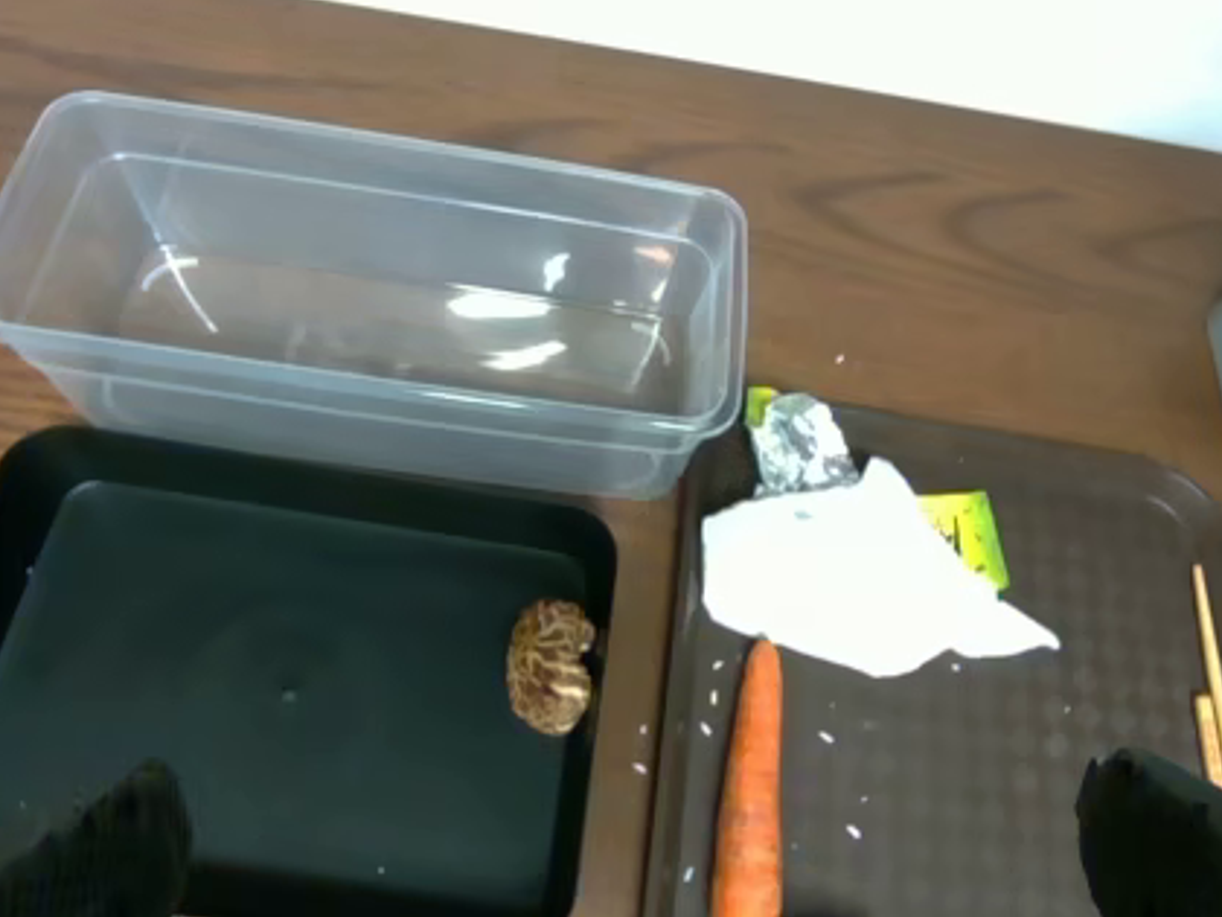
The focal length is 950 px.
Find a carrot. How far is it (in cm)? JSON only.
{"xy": [743, 892], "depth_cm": 38.2}
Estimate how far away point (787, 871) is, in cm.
41.1
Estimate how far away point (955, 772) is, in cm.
44.0
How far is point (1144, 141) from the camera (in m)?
0.65
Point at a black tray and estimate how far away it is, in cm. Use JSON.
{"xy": [228, 612], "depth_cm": 42.6}
